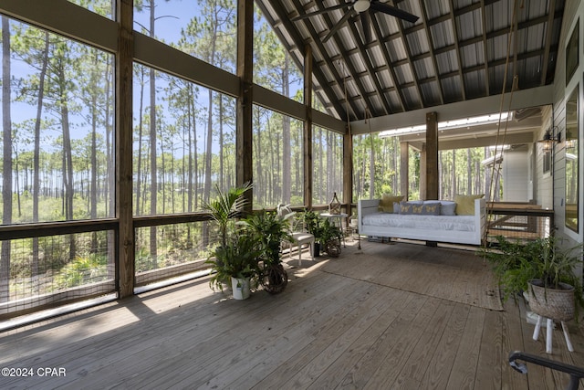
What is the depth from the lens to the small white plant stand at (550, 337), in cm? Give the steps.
Opposite edges: (532, 335), (569, 335)
True size across the line of sight ~ 28.3 cm
Apparent size = 569 - 532 = 37 px
Focal length ~ 260 px
Depth = focal length * true size / apparent size = 260 * 28.3 / 37 = 198.9 cm
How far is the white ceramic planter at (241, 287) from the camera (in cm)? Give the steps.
Opposite edges: (240, 278), (240, 300)
True size across the line of sight ~ 25.4 cm
Apparent size = 300 - 278 = 22 px
Depth = focal length * true size / apparent size = 260 * 25.4 / 22 = 300.2 cm
